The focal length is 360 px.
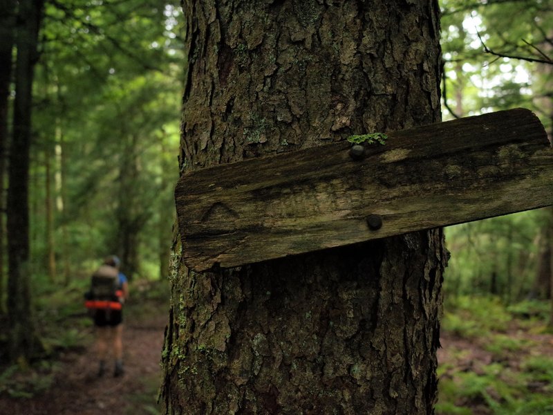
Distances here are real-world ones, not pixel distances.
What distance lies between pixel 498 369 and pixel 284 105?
22.8 feet

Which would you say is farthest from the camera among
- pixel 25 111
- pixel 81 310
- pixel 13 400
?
pixel 81 310

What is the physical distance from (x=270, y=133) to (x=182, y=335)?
32.0 inches

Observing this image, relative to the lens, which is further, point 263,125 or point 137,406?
point 137,406

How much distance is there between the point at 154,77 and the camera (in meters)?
11.4

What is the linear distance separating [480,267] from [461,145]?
11815 mm

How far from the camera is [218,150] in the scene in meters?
1.33

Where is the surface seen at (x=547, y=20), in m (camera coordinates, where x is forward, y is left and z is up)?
(6.29, -4.70, 3.24)

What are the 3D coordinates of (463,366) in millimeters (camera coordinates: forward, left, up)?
(6469, -3328, -2824)

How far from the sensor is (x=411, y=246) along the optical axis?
124 cm

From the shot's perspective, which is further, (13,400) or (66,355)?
(66,355)

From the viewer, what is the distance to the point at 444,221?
1.02 m

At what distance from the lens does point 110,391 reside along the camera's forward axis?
5809 mm

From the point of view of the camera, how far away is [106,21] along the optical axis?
7426mm

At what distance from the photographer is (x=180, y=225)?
42.5 inches

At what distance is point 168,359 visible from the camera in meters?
1.41

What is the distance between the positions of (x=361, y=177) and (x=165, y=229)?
10442mm

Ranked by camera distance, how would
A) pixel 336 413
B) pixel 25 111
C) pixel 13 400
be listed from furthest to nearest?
pixel 25 111, pixel 13 400, pixel 336 413

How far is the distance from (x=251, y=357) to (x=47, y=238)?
15.0 meters

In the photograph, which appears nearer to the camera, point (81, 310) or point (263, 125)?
point (263, 125)

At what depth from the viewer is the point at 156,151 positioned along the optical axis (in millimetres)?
13359

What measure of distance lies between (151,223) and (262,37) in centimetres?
1072

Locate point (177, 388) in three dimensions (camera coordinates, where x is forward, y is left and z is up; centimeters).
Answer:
(134, 37, -67)
